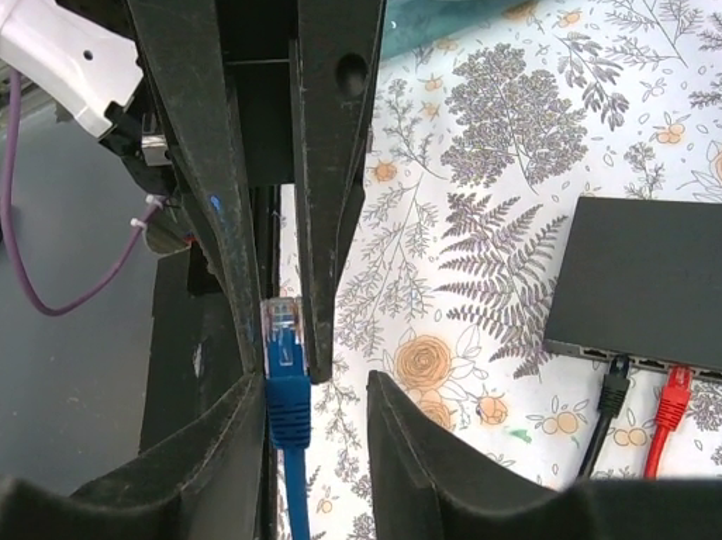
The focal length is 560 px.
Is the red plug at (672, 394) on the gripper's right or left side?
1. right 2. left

1

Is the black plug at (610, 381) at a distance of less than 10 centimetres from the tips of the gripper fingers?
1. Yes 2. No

2

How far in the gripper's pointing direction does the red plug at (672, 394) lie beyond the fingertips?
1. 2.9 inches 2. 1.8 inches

1

